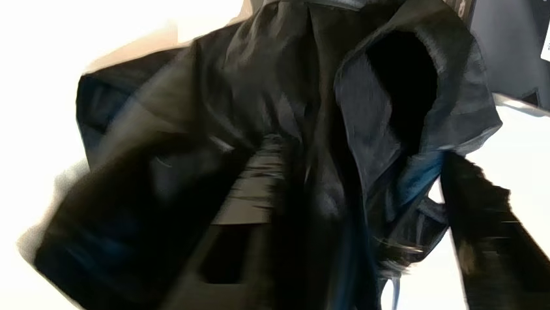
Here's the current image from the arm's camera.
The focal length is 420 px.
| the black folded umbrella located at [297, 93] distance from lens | 128 mm |
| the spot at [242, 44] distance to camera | 144 mm |
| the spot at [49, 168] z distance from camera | 290 mm |
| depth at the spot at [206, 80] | 143 mm |
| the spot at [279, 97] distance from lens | 130 mm |
